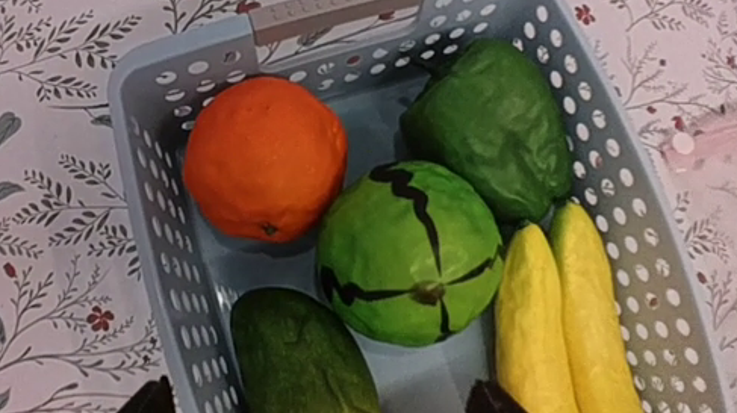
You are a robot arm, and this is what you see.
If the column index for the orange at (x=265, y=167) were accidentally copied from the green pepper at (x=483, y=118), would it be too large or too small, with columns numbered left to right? too large
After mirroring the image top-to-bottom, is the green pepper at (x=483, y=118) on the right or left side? right
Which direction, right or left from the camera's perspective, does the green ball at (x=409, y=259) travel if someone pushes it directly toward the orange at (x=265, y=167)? left
